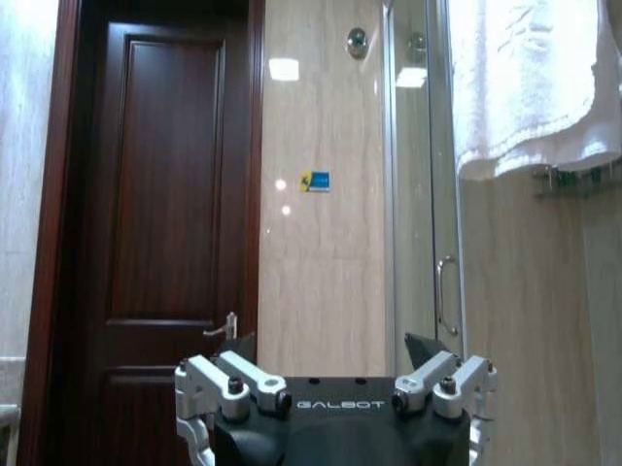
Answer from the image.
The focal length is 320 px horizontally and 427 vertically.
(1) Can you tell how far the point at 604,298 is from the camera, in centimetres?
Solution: Approximately 122.9 centimetres
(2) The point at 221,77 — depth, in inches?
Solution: Approximately 53.6 inches
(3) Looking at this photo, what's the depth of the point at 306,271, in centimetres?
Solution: Approximately 121.2 centimetres
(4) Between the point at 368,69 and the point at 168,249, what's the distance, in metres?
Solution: Approximately 0.993 metres
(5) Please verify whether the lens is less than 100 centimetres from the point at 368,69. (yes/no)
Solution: No
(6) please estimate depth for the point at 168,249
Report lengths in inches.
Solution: Approximately 49.8 inches
